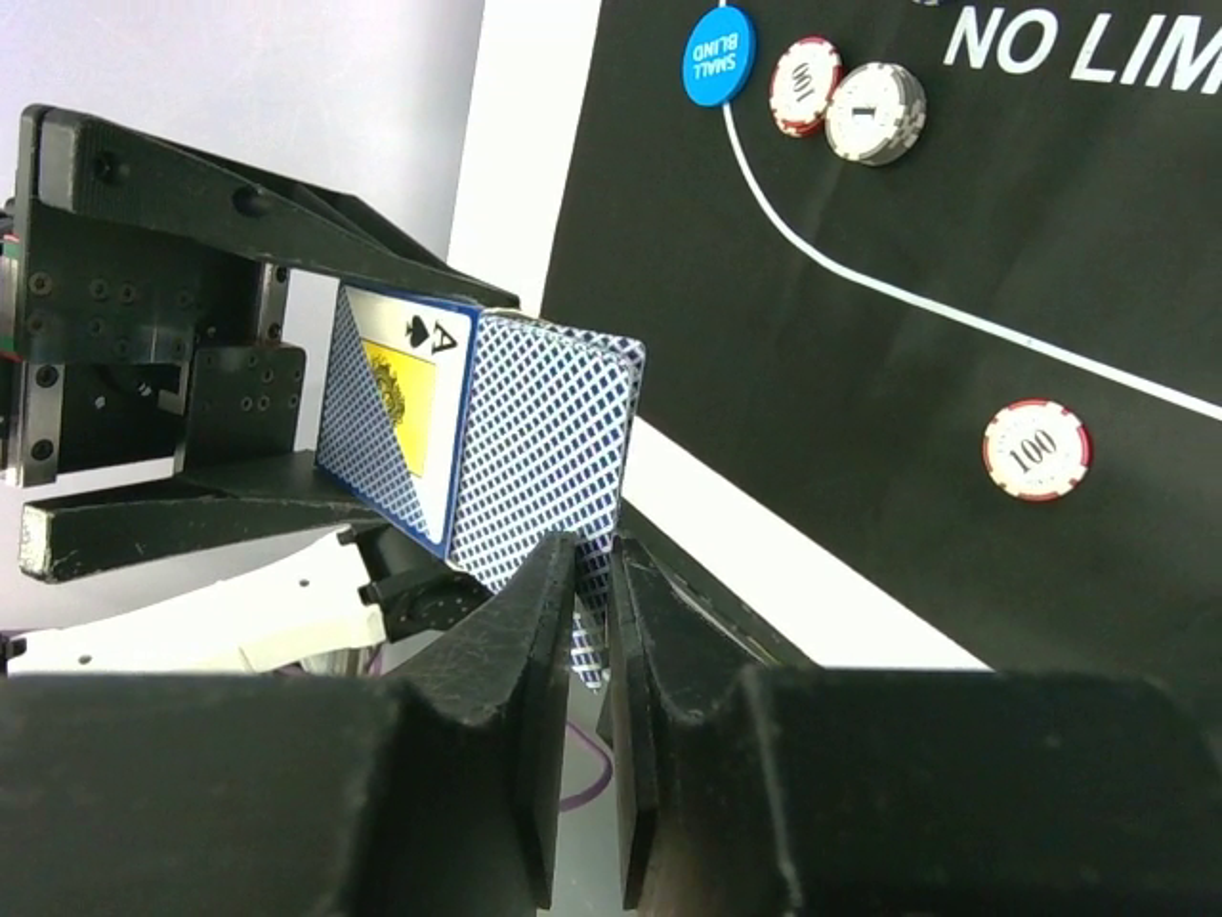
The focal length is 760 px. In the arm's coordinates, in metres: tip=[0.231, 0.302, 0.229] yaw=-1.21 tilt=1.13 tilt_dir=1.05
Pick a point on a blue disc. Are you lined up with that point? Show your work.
Blue disc: pixel (718, 56)
Spot straight below the gripper: (602, 548)
Gap right in the image ≈ -0.186 m (as if seen from straight overhead; perspective puts the point's pixel right of the landing spot)
Gap up in the image ≈ 0.210 m
Image right, in the arm's axes = (cos(yaw), sin(yaw)) = (cos(-1.21), sin(-1.21)) = (0.353, -0.936)
Image up, in the arm's axes = (-sin(yaw), cos(yaw)) = (0.936, 0.353)
Move = gap right × image right + gap up × image up = -0.186 × (0.353, -0.936) + 0.210 × (0.936, 0.353) = (0.131, 0.248) m
Target = tip + move = (0.231, 0.302) + (0.131, 0.248) = (0.362, 0.550) m
Length of the move = √(0.131² + 0.248²) = 0.280 m
Lined up (within 0.02 m)? 0.280 ≥ 0.02, so no
